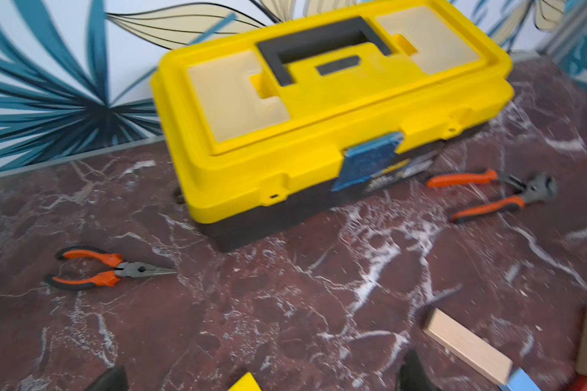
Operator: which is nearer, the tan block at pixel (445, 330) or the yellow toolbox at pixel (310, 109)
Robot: The closer one is the yellow toolbox.
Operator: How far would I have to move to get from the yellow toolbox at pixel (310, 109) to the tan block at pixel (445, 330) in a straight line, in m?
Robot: Close to 0.289 meters.
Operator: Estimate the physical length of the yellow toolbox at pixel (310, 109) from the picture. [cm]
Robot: It's 34.2 centimeters long.
